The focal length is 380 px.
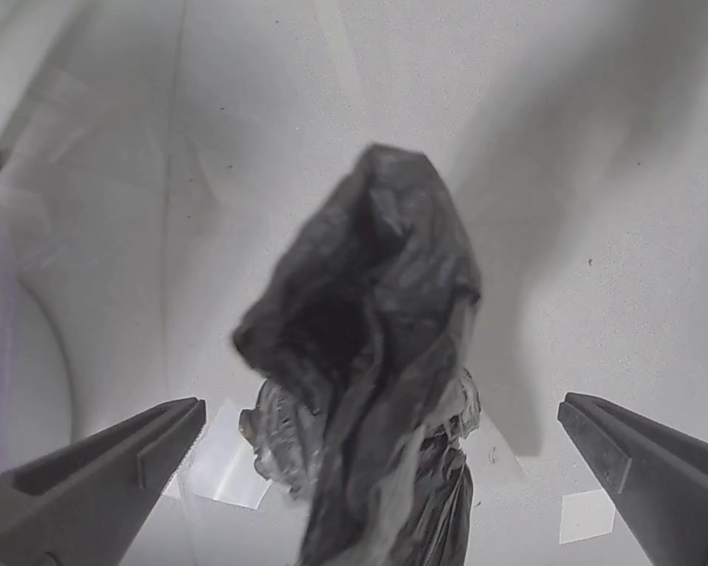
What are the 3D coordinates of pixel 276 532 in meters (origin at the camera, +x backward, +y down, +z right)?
(-0.243, 0.172, -0.054)

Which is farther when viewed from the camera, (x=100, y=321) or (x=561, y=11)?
(x=100, y=321)

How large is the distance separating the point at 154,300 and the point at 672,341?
0.34m

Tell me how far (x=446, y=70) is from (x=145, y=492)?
253mm

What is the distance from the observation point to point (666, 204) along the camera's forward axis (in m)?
0.20

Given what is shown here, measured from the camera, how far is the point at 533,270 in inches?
8.48

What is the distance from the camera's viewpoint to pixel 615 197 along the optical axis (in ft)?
0.67

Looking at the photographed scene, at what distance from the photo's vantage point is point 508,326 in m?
0.22

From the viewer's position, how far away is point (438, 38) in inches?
8.49

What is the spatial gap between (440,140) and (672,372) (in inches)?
8.52

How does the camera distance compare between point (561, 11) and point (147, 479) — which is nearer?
point (147, 479)

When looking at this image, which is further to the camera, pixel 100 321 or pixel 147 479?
pixel 100 321

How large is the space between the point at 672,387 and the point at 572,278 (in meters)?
0.11

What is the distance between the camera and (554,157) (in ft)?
0.69

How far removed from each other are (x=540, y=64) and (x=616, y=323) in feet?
0.57

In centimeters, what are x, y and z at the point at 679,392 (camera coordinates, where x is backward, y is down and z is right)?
(-20.2, 8.2, 21.2)

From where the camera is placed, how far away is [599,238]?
20.8cm

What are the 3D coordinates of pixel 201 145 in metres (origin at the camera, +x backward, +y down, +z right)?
(-0.239, -0.090, -0.105)

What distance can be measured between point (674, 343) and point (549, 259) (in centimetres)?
10.7

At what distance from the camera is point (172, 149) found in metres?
0.24

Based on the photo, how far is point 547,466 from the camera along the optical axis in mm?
217
